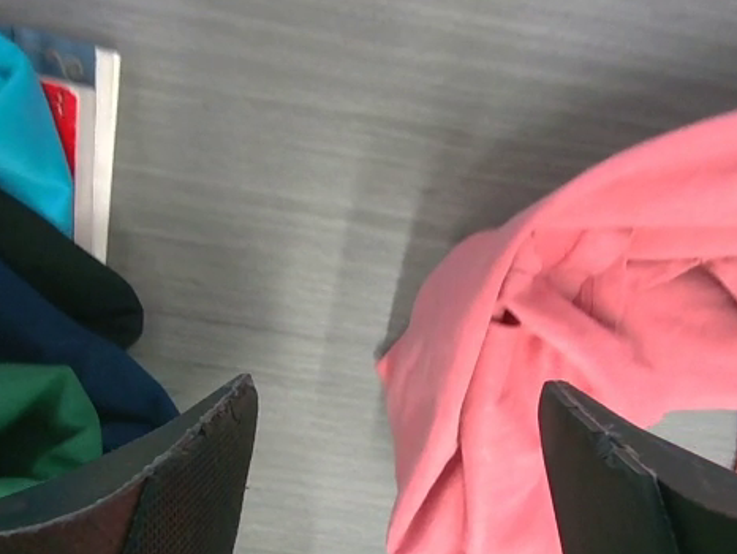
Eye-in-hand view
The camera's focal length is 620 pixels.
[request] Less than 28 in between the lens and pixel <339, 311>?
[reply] yes
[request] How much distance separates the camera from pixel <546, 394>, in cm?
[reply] about 13.8 cm
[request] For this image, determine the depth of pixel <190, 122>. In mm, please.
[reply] about 307 mm
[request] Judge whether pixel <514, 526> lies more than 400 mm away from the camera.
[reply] no
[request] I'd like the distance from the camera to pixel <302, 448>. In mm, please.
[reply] about 347 mm
